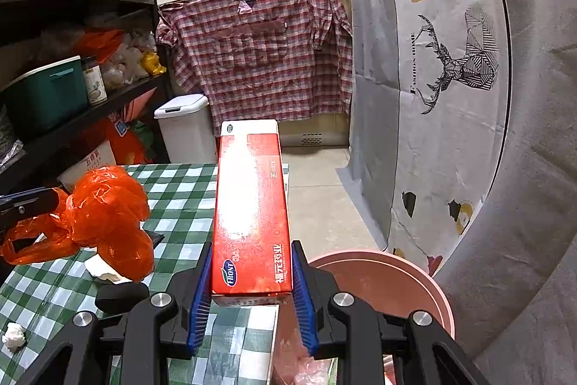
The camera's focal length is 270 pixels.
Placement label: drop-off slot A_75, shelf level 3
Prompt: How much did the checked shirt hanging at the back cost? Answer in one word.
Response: Unknown

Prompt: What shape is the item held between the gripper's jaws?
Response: A long rectangular box

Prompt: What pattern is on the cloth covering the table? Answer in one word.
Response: Checkered

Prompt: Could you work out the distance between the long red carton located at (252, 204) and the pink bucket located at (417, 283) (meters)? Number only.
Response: 0.329

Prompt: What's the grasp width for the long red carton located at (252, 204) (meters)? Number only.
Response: 0.033

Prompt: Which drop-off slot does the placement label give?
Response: Slot A_75

